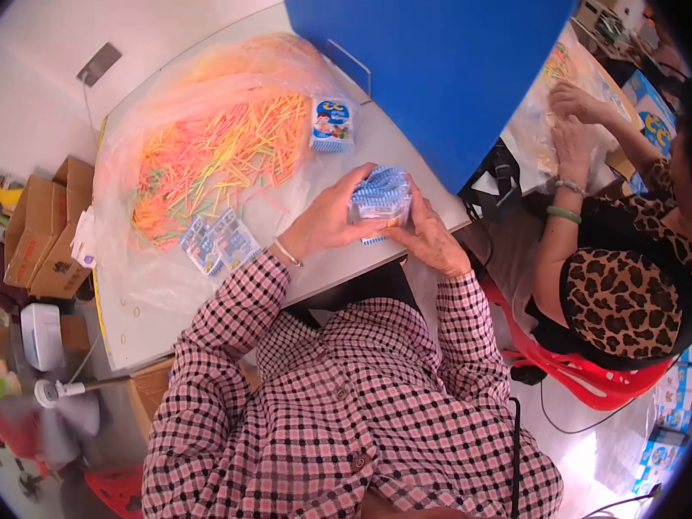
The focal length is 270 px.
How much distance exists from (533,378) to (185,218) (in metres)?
1.21

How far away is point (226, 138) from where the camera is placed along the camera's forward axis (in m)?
0.43

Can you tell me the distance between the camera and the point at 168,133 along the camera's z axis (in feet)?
1.40

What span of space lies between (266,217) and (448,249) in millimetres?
278

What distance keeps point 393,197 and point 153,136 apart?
52.4 centimetres

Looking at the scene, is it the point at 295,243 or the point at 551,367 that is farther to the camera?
the point at 551,367

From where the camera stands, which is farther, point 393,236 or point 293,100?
point 293,100

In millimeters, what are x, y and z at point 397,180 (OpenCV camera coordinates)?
(62, -94, 302)

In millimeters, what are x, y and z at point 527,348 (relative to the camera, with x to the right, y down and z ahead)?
(530, 256, 607)

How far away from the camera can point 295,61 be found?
0.34 metres

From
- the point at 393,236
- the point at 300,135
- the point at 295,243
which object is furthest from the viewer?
the point at 300,135

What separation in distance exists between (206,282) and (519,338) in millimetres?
816

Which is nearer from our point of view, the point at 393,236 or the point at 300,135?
the point at 393,236

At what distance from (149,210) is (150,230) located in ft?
0.14

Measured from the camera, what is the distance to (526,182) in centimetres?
36.4

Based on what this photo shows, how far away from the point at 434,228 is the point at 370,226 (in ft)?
0.27

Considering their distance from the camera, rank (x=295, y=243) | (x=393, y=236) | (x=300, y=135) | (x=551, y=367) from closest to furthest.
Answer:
(x=295, y=243), (x=393, y=236), (x=300, y=135), (x=551, y=367)

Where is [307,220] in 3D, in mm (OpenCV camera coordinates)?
(-46, -46, 312)

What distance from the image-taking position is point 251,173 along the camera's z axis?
422mm

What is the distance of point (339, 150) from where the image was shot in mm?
405

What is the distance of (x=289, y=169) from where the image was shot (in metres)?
0.41

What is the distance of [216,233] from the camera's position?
41.5cm

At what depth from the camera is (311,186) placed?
0.40 meters
